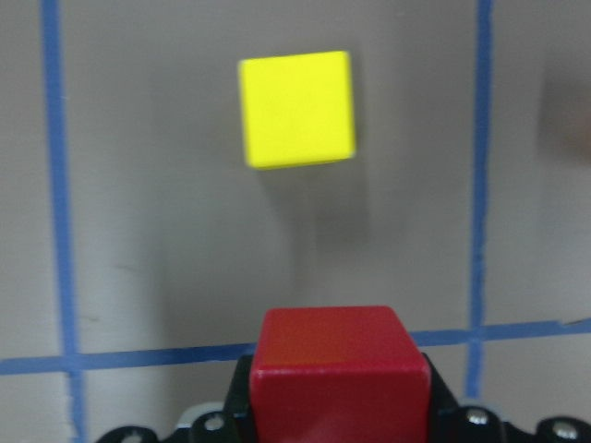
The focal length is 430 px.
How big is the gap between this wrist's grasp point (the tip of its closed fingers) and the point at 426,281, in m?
0.093

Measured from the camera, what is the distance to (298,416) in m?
0.116

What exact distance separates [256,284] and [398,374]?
0.120m

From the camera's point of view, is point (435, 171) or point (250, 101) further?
point (435, 171)

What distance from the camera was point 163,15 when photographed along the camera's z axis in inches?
7.92

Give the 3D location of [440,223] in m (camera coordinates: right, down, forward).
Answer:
(0.075, 0.002, 0.227)

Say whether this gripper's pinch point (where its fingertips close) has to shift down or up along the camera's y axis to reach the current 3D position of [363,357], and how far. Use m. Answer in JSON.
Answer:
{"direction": "up", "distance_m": 0.021}

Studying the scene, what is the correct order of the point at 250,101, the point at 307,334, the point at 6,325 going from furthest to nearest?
the point at 6,325
the point at 250,101
the point at 307,334

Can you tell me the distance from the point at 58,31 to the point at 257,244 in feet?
0.456

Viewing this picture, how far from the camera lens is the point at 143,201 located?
8.47 inches

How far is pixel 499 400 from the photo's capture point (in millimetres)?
239

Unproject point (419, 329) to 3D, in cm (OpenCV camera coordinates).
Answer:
(6.5, 5.9, 23.2)

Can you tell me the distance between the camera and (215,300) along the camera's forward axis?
224 mm

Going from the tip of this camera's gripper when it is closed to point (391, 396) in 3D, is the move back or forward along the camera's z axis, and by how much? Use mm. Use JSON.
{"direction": "back", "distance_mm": 45}

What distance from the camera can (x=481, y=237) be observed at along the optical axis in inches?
9.02

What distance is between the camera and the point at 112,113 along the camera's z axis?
0.207 m

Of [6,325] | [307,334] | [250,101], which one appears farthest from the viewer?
[6,325]

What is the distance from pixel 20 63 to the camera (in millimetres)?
204

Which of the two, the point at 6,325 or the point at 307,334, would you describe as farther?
the point at 6,325

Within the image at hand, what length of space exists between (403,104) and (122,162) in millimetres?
144

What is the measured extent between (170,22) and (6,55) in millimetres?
80

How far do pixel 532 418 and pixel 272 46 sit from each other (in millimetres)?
248

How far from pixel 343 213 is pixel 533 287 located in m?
0.113

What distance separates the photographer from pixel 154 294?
0.221m

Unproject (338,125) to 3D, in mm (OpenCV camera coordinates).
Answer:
(19, -46, 204)

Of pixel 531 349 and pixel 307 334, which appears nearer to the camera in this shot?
pixel 307 334

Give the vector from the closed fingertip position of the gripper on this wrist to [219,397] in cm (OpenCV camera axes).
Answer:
(-5.5, 3.6, 6.8)
